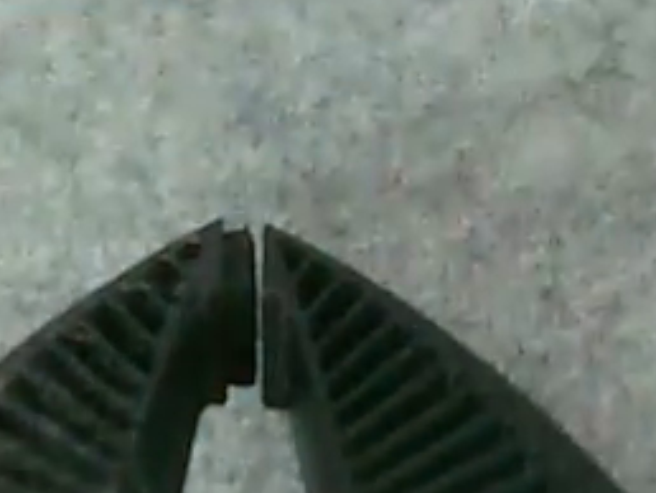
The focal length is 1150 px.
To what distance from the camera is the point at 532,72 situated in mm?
139

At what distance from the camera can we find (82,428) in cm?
10.0

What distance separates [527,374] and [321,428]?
0.044 m

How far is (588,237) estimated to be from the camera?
0.460 feet

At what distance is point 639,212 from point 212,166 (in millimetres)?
52

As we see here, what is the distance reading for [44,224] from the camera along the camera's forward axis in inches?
5.39

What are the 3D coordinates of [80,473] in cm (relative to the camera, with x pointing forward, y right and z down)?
(9.5, -2.0, 1.8)

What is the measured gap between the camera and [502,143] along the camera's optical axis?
0.139 metres

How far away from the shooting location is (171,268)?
0.403 ft

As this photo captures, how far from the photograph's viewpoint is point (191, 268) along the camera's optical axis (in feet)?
0.405

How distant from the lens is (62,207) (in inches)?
5.39

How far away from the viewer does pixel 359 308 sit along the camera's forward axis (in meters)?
0.117

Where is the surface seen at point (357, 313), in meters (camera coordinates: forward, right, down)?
(0.116, 0.003, 0.007)

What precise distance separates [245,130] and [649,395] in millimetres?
58

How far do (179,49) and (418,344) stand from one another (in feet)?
0.161

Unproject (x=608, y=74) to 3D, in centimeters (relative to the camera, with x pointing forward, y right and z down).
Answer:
(13.9, 3.4, -2.1)

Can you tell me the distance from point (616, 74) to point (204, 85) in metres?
0.050
